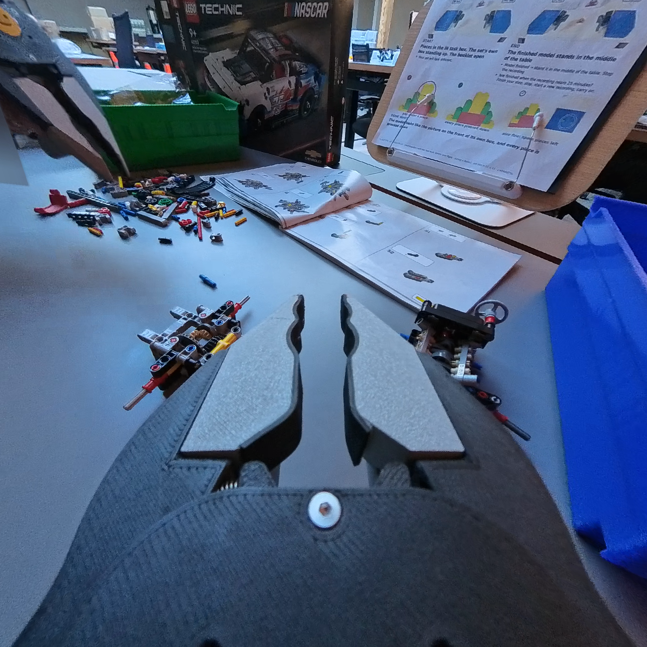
Q1. Find the distance between point (86, 355) and the instruction booklet at (385, 245).
(A) 73.4cm
(B) 15.8cm
(C) 34.1cm
(D) 7.3cm
A1. C

Q2. How far away from the viewer does the bright metal screw at (324, 509) sit?
(A) 26.6cm
(B) 9.0cm
(C) 15.4cm
(D) 5.2cm
A2. D

Q3. From this vantage point, how far off is the instruction booklet at (385, 245)?
(A) 36.8cm
(B) 69.1cm
(C) 19.6cm
A3. A

